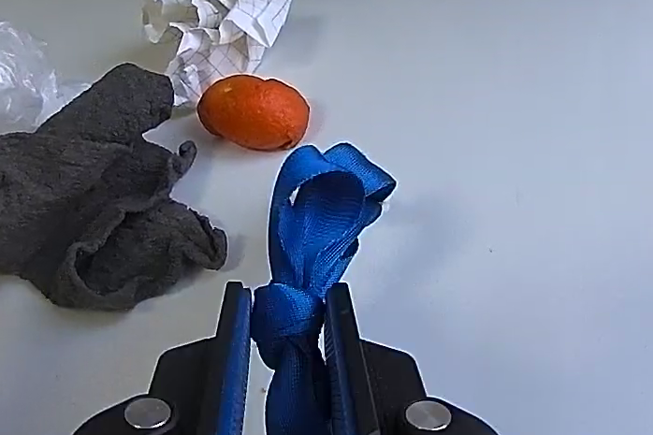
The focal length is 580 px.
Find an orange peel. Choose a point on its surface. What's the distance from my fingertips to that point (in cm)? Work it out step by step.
Where the fingertips would meet: at (288, 331), depth ≈ 12.9 cm
Orange peel: at (255, 112), depth ≈ 20.7 cm
Ahead = object depth - fingertip depth = 20.7 - 12.9 = 7.8 cm
Right of the fingertips ≈ -1.1 cm
Down from the fingertips ≈ -5.8 cm
Distance = √(ahead² + right² + down²) = √(7.8² + (-1.1)² + (-5.8)²) = 9.8 cm
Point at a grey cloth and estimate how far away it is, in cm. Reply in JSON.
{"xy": [85, 190], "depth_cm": 18.7}
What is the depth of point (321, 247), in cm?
12.1
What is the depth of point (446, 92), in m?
0.219
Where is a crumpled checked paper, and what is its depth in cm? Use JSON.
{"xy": [221, 21], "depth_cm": 22.9}
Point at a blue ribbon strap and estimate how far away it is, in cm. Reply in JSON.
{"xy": [314, 232], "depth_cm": 12.2}
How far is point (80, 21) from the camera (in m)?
0.342
